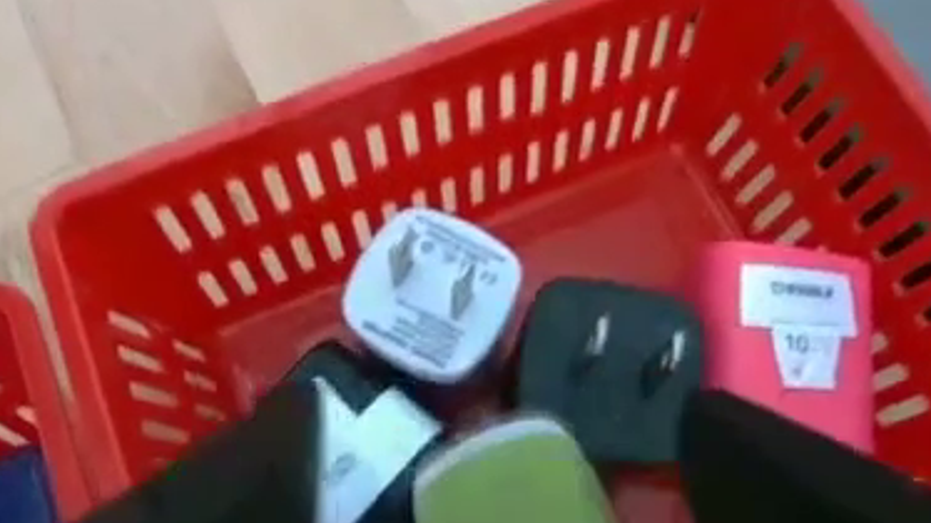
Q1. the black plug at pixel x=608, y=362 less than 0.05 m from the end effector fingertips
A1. Yep.

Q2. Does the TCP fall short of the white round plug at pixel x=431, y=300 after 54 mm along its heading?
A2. Nope.

